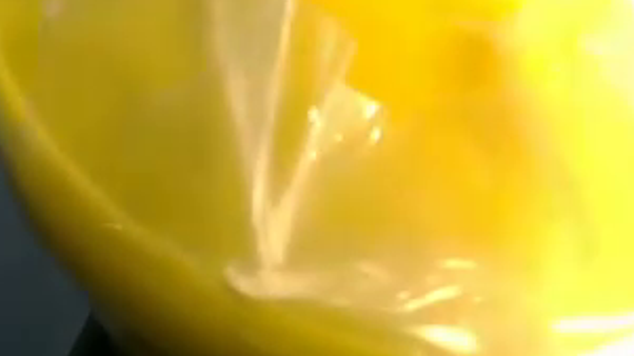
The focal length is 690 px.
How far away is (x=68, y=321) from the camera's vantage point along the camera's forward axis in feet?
0.843

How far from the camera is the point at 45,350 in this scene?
24.8cm

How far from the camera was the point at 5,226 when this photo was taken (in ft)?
0.910

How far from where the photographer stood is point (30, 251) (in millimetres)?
272
